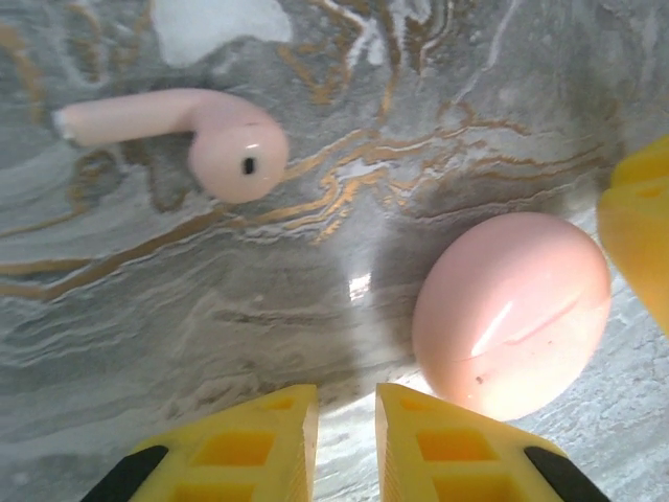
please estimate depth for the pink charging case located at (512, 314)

8.2 centimeters

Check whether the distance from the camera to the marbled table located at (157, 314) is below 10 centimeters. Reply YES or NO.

YES

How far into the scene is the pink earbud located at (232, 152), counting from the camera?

6.2 centimeters

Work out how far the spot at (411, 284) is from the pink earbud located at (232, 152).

5.4 centimeters

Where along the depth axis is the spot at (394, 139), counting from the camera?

8.4 centimeters

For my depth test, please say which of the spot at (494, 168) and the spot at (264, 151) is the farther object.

the spot at (494, 168)

